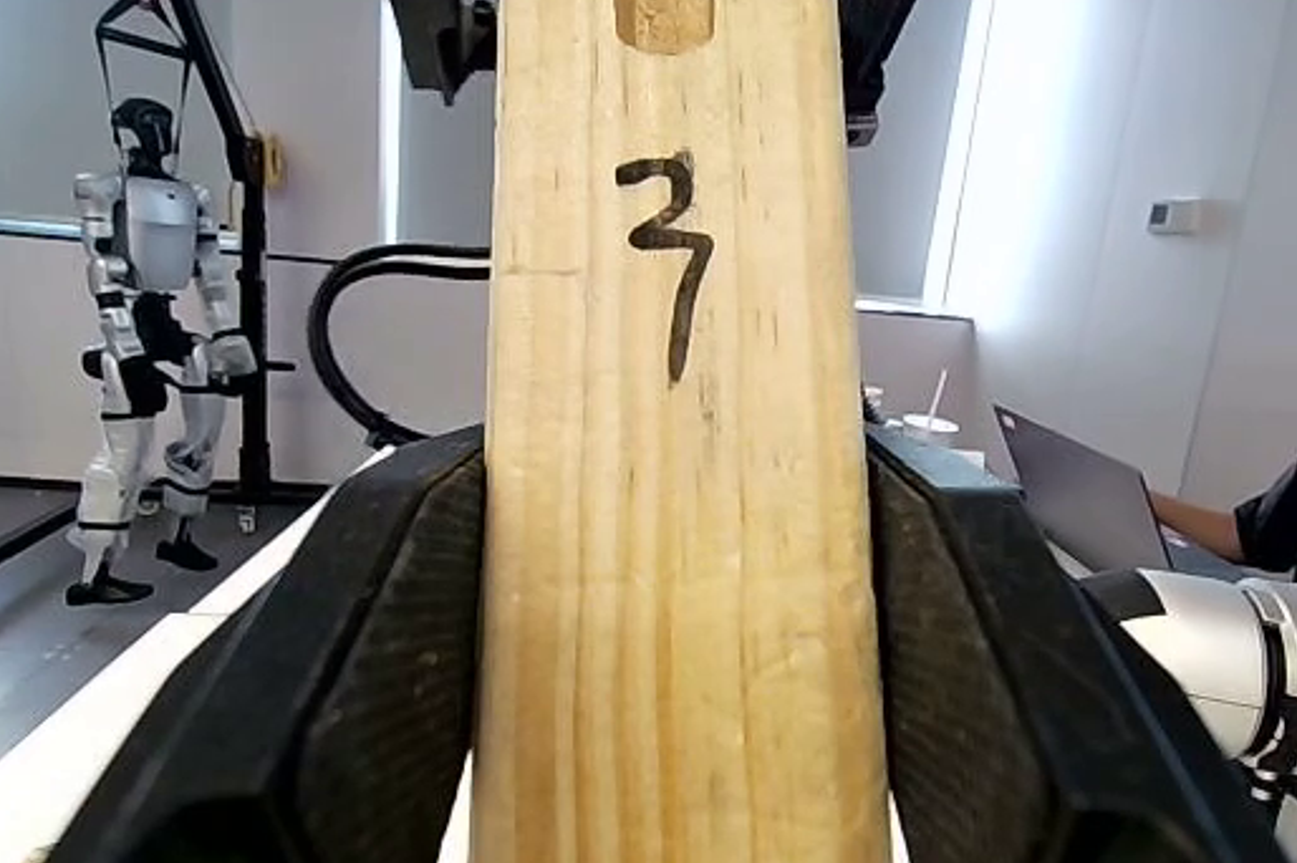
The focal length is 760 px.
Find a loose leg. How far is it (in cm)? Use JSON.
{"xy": [674, 480], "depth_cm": 7.7}
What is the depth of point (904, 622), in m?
0.075
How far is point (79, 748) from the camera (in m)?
0.576
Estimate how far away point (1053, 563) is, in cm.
6.6
